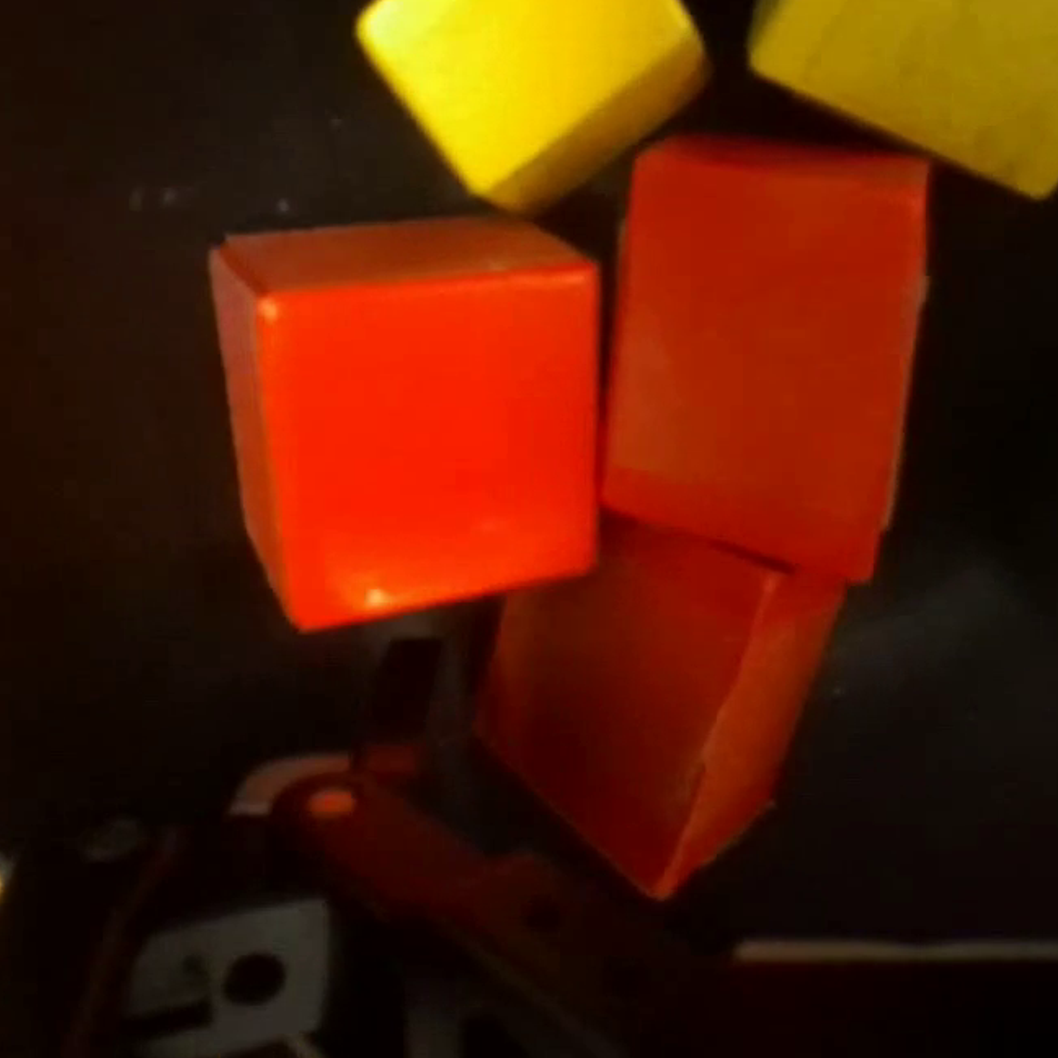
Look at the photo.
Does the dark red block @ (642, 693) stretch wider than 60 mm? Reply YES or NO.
NO
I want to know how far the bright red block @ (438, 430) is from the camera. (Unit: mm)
123 mm
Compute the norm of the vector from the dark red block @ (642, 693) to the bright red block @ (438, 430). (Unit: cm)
4.2 cm
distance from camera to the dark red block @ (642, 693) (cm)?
14.3 cm
